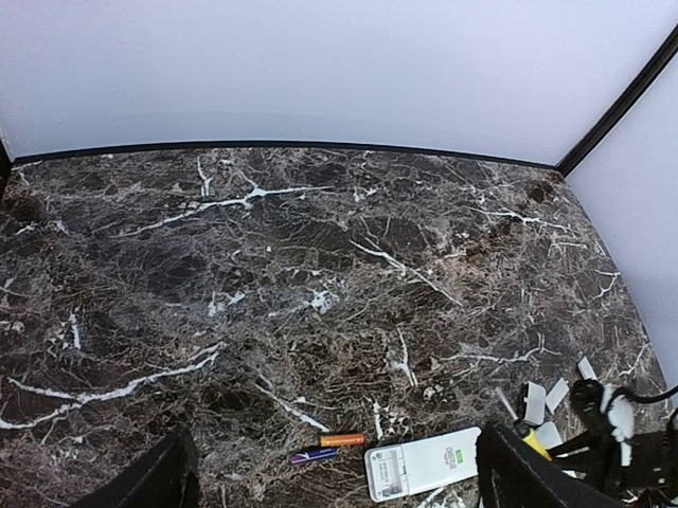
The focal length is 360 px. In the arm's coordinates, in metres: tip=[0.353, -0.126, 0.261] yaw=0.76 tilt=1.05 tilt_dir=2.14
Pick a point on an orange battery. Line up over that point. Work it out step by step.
Orange battery: pixel (346, 439)
Spot straight below the gripper: (252, 462)
Gap right in the picture ≈ 0.087 m
Gap up in the picture ≈ 0.026 m
Picture right, in the arm's axes = (cos(yaw), sin(yaw)) = (cos(0.76), sin(0.76)) = (0.725, 0.689)
Picture up, in the arm's axes = (-sin(yaw), cos(yaw)) = (-0.689, 0.725)
Move = gap right · picture right + gap up · picture up = 0.087 · (0.725, 0.689) + 0.026 · (-0.689, 0.725) = (0.045, 0.079) m
New position = tip + move = (0.353, -0.126) + (0.045, 0.079) = (0.398, -0.047) m
Length of the move = √(0.045² + 0.079²) = 0.091 m
Lined up to begin with (within 0.02 m)? 0.091 ≥ 0.02, so no
